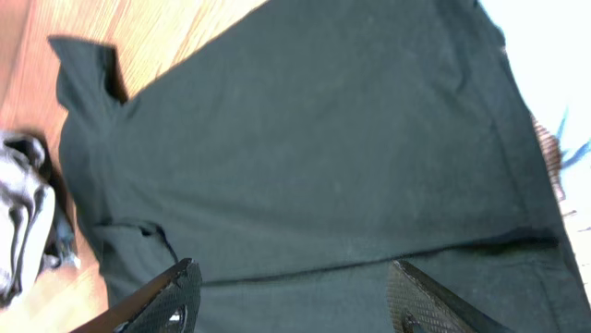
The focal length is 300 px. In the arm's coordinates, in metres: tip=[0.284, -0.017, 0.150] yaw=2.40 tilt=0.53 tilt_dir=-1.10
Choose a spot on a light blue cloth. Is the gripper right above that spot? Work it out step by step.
Light blue cloth: at (545, 26)
Spot straight below the gripper: (394, 166)
Offset right in the image ≈ 0.076 m
Offset up in the image ≈ 0.093 m
Image right, in the arm's axes = (cos(yaw), sin(yaw)) = (cos(2.40), sin(2.40)) = (-0.737, 0.675)
Image up, in the arm's axes = (-sin(yaw), cos(yaw)) = (-0.675, -0.737)
Move = offset right * image right + offset up * image up = 0.076 * (-0.737, 0.675) + 0.093 * (-0.675, -0.737) = (-0.119, -0.017) m
New position = tip + move = (0.284, -0.017) + (-0.119, -0.017) = (0.165, -0.034) m
Distance to move = sqrt((-0.119)^2 + (-0.017)^2) = 0.120 m
Lined up (within 0.02 m)? 0.120 >= 0.02, so no
